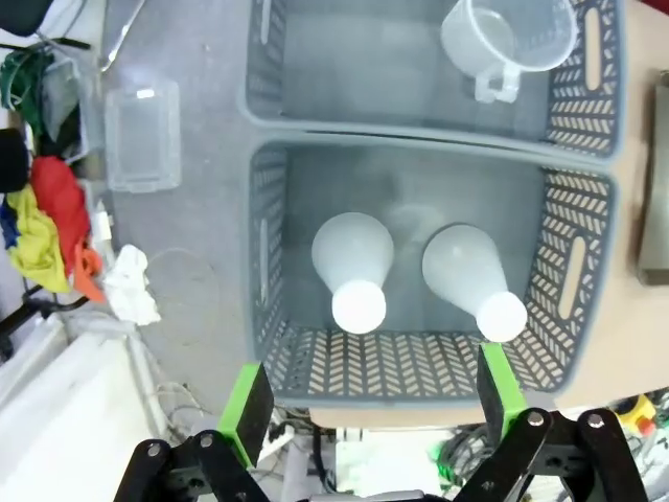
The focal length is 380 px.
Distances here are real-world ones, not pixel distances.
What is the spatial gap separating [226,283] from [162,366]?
539mm

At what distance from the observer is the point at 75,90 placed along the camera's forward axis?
1006mm

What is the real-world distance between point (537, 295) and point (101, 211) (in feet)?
4.450

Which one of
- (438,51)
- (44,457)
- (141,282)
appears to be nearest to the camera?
(438,51)

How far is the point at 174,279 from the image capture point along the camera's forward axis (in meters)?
1.362

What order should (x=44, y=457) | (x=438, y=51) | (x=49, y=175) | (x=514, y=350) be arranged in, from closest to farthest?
1. (x=438, y=51)
2. (x=514, y=350)
3. (x=44, y=457)
4. (x=49, y=175)

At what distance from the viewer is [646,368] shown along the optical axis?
0.459 meters

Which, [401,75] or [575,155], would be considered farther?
[401,75]

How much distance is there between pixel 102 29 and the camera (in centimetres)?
107.4

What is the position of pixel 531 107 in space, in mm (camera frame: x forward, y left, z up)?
(346, -207, 159)

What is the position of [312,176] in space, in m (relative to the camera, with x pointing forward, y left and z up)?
(0.375, 0.025, 0.081)

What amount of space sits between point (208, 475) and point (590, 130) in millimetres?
367

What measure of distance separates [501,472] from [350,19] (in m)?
0.381

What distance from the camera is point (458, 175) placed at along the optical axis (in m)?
0.372

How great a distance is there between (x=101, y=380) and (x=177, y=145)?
3.102ft

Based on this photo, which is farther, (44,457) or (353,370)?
(44,457)

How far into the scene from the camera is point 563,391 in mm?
312

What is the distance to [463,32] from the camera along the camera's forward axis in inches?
10.10

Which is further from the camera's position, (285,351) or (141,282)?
(141,282)

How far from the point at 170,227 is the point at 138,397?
82.6cm

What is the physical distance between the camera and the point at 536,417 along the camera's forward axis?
0.089 metres

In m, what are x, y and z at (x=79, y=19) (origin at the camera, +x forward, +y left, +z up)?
(1.051, 1.036, 0.957)

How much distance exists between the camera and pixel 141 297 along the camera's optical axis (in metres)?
1.355
